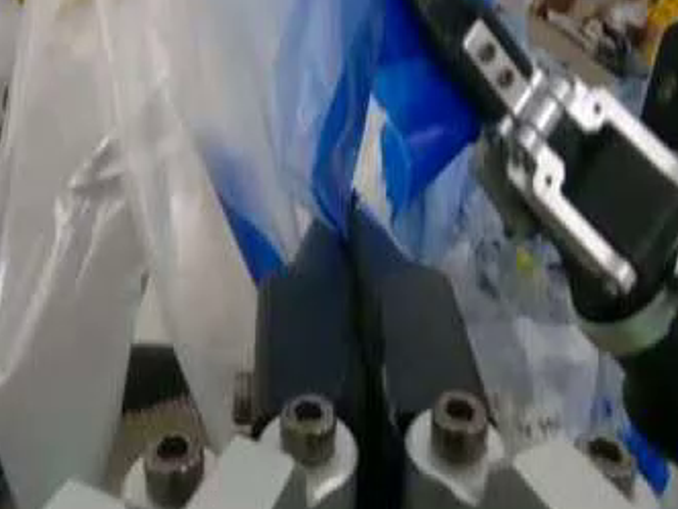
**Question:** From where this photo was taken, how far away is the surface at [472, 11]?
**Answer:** The surface at [472, 11] sits about 24.2 centimetres away.

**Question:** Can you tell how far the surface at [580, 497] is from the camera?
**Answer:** Close to 7.1 centimetres.

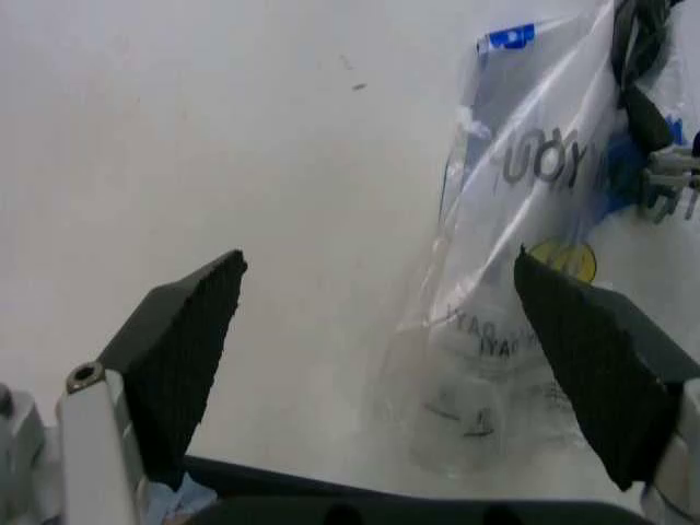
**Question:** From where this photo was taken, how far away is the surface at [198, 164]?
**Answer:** The surface at [198, 164] sits about 33.0 centimetres away.

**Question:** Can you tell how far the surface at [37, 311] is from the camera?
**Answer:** Close to 36.1 centimetres.

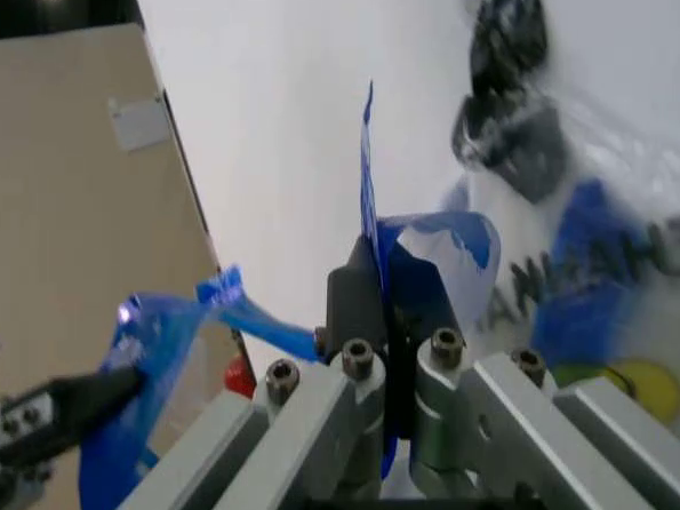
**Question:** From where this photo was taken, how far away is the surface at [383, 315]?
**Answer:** The surface at [383, 315] sits about 10.2 centimetres away.

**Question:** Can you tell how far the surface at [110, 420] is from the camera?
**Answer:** Close to 16.2 centimetres.

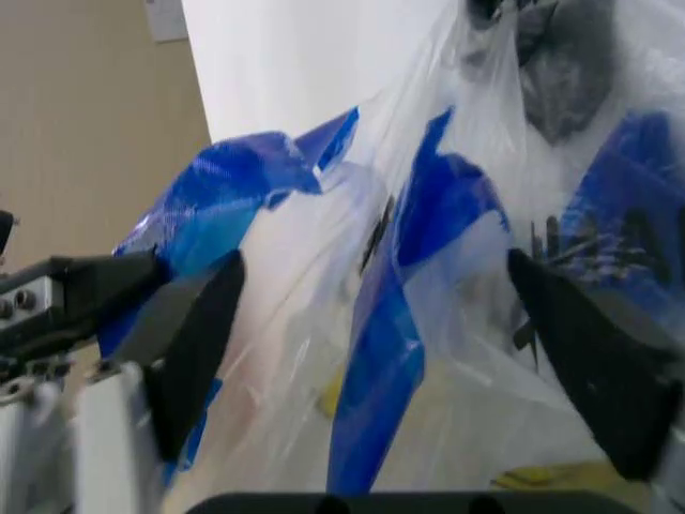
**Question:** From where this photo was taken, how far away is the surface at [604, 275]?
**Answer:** The surface at [604, 275] sits about 18.1 centimetres away.

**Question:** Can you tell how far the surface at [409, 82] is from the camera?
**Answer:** Close to 28.1 centimetres.

